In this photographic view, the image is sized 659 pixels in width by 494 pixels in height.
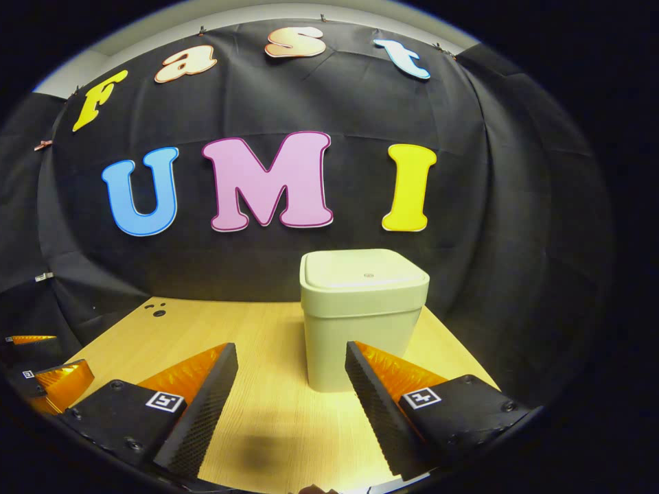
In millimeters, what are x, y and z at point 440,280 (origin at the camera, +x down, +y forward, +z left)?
(144, 793, -446)

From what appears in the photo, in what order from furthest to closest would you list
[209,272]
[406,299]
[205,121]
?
[209,272]
[205,121]
[406,299]

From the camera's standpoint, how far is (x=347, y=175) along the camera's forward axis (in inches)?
23.33

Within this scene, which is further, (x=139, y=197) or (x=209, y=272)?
(x=209, y=272)

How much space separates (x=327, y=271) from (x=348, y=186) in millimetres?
354

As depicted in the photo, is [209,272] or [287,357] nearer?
[287,357]

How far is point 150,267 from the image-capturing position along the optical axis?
1.968 feet

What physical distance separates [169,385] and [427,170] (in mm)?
758

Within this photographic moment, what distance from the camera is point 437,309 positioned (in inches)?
33.53

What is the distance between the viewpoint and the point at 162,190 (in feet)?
1.630

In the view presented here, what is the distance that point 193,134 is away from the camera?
0.463 meters

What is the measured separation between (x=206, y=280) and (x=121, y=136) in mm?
676

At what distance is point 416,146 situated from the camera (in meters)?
0.580

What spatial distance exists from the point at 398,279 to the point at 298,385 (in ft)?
1.096

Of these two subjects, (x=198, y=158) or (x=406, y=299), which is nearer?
(x=406, y=299)

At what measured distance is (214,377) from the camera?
0.083 m

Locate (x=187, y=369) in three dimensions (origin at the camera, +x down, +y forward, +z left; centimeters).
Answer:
(7.7, 8.5, 7.4)

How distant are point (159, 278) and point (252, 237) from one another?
1.456 feet

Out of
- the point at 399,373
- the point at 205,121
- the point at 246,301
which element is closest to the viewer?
the point at 399,373

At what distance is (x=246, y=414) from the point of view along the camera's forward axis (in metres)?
0.282

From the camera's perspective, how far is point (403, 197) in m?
0.639

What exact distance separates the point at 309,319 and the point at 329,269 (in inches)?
3.73

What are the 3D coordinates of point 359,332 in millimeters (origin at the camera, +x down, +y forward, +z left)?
(139, 300, -48)
